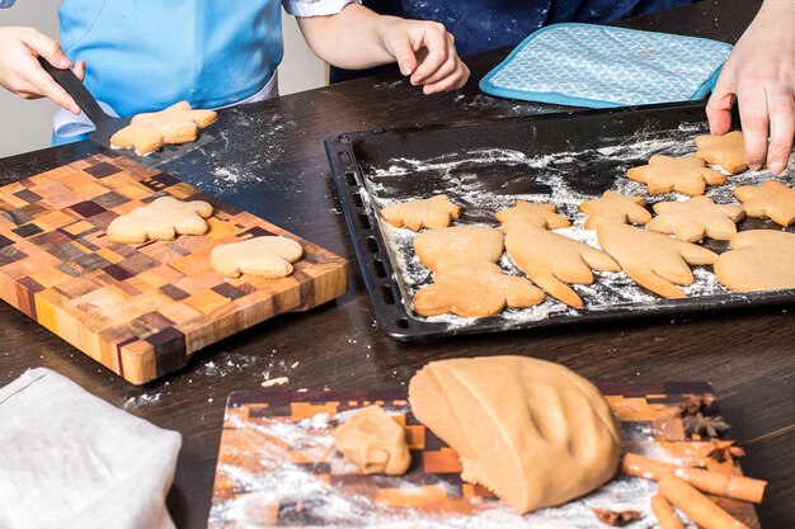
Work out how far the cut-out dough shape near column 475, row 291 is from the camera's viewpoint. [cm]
120.4
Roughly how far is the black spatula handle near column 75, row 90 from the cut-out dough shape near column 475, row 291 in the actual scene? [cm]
44.9
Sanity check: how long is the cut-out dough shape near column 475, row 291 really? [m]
0.096
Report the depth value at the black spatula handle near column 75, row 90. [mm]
1425
